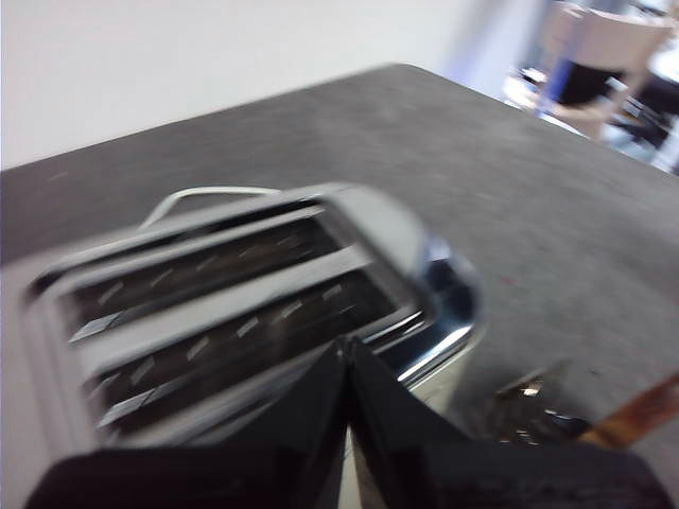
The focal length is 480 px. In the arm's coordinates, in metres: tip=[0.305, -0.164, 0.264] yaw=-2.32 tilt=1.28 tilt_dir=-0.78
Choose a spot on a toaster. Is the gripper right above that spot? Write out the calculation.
Toaster: pixel (243, 287)
Where the gripper would land: below the picture
Offset right in the picture ≈ -0.047 m
Offset up in the picture ≈ 0.094 m
Picture right, in the arm's axes = (cos(yaw), sin(yaw)) = (cos(-2.32), sin(-2.32)) = (-0.681, -0.732)
Picture up, in the arm's axes = (-sin(yaw), cos(yaw)) = (0.732, -0.681)
Move = offset right × picture right + offset up × picture up = -0.047 × (-0.681, -0.732) + 0.094 × (0.732, -0.681) = (0.101, -0.030) m
New position = tip + move = (0.305, -0.164) + (0.101, -0.030) = (0.406, -0.194) m
Distance to move = √(0.101² + (-0.030)²) = 0.105 m
Lined up (within 0.02 m)? 0.105 ≥ 0.02, so no
